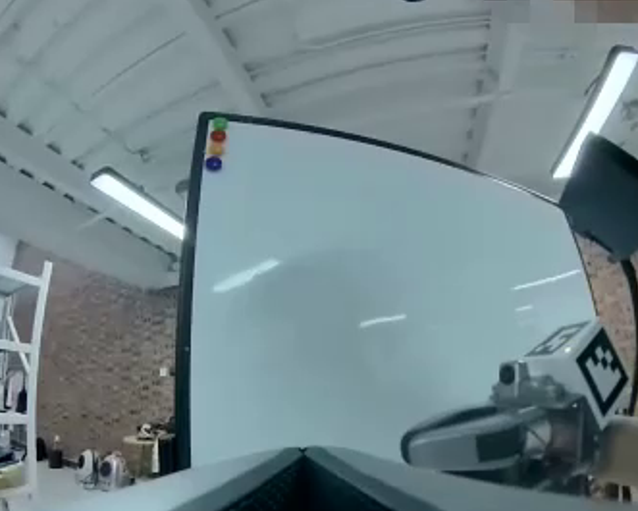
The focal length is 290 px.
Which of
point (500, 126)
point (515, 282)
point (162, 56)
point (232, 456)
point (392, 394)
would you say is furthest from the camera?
point (500, 126)

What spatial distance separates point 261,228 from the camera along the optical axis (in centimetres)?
44.4

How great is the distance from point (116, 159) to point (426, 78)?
216.9cm

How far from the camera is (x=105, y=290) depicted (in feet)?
10.611

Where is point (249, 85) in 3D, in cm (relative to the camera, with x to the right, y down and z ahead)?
(-36.7, -95.7, 152.1)

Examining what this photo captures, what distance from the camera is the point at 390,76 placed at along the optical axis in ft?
5.287

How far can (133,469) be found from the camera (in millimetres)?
2105

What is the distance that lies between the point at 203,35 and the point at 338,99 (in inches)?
35.18

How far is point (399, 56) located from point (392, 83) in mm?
192

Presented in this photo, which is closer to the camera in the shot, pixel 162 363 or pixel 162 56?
pixel 162 56

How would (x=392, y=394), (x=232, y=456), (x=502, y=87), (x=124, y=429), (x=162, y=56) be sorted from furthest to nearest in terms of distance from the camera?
1. (x=124, y=429)
2. (x=502, y=87)
3. (x=162, y=56)
4. (x=392, y=394)
5. (x=232, y=456)

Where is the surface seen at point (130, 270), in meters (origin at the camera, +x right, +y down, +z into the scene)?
(-2.013, 0.119, 2.759)

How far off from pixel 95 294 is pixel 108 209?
6.216 ft

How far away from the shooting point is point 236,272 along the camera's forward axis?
0.401 m

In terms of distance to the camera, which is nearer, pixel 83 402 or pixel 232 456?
pixel 232 456

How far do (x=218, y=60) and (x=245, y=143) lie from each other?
3.681 ft

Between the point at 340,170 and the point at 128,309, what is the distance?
3.507 m

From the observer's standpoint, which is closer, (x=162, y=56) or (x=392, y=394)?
(x=392, y=394)

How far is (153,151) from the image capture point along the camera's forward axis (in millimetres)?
1888

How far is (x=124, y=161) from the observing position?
74.70 inches

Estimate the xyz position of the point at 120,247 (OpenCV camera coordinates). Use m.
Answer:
(-2.014, -0.130, 2.613)

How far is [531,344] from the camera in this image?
0.552 metres

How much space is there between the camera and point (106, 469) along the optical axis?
2046mm
